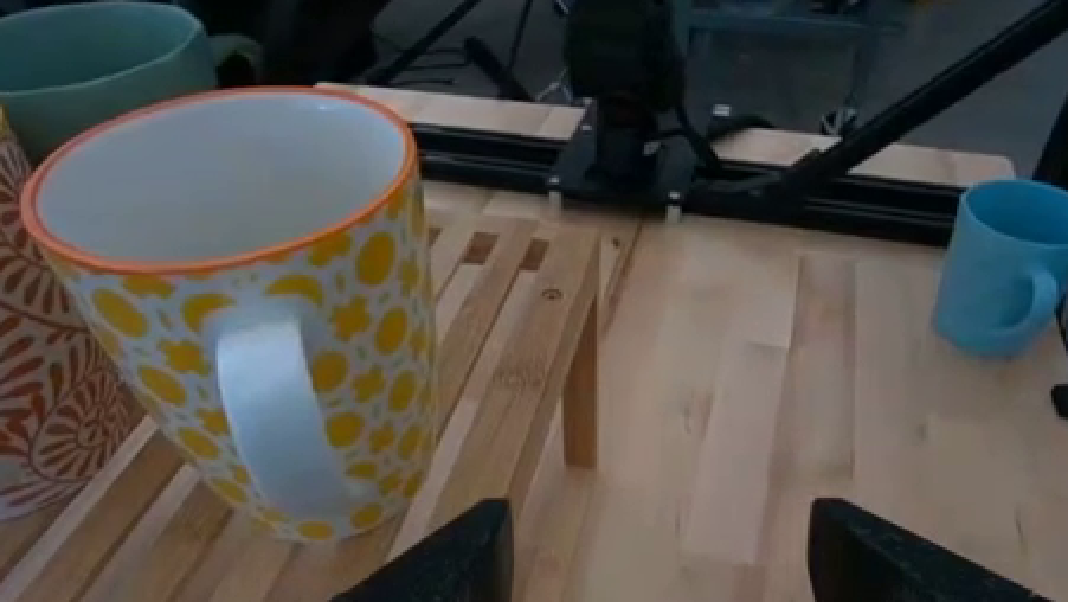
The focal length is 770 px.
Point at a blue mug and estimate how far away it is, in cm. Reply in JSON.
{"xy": [1019, 278], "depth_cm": 48.9}
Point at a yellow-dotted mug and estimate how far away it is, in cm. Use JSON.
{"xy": [226, 209], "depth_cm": 20.3}
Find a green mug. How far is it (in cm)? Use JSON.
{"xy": [72, 62], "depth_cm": 28.1}
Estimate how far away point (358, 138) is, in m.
0.193
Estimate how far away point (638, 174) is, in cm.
67.2
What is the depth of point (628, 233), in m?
0.656
